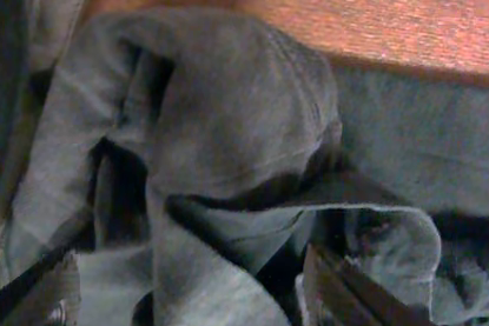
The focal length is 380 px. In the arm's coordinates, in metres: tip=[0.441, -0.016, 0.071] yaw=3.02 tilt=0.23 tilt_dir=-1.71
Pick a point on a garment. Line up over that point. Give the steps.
Garment: at (229, 151)
Going straight down, the gripper lands at: (191, 227)
Gap right in the picture ≈ 0.010 m
Gap up in the picture ≈ 0.022 m
Picture right, in the arm's axes = (cos(yaw), sin(yaw)) = (cos(3.02), sin(3.02)) = (-0.993, 0.121)
Picture up, in the arm's axes = (-sin(yaw), cos(yaw)) = (-0.121, -0.993)
Move = gap right × picture right + gap up × picture up = 0.010 × (-0.993, 0.121) + 0.022 × (-0.121, -0.993) = (-0.013, -0.021) m
Goal = tip + move = (0.441, -0.016) + (-0.013, -0.021) = (0.428, -0.037) m
Length of the move = √((-0.013)² + (-0.021)²) = 0.025 m
Lined up before the move (within 0.02 m)? 0.025 ≥ 0.02, so no
